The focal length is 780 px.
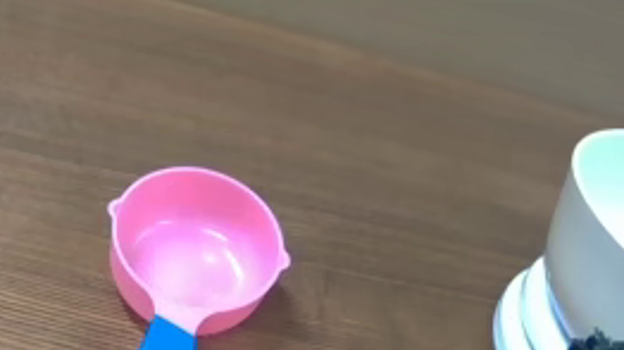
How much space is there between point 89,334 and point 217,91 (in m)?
0.226

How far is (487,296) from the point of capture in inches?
16.53

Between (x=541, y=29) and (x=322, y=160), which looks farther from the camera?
(x=541, y=29)

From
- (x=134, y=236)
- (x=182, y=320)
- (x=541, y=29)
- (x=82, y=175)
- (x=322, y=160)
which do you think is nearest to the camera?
(x=182, y=320)

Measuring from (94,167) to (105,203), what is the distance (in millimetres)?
29

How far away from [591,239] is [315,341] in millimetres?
123

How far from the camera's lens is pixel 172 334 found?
302 mm

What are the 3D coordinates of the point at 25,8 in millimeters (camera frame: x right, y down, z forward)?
(-197, -114, 505)

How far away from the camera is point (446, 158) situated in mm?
530

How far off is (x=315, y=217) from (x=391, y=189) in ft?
0.223

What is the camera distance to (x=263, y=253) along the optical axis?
0.355 metres

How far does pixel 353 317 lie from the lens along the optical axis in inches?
14.66

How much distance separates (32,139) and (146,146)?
0.063 m

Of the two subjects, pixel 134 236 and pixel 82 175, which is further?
pixel 82 175

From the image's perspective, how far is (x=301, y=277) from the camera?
1.251 feet

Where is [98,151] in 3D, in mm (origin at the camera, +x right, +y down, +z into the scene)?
(-115, -13, 406)

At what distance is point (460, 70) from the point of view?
0.654 m

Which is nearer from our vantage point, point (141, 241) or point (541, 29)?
point (141, 241)

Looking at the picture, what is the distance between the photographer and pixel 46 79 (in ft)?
1.454

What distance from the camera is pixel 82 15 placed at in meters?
0.522

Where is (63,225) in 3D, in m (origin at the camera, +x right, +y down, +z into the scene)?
(-0.116, 0.023, 0.352)

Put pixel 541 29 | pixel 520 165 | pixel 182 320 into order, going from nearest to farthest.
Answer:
1. pixel 182 320
2. pixel 520 165
3. pixel 541 29

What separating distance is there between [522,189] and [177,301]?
0.278m
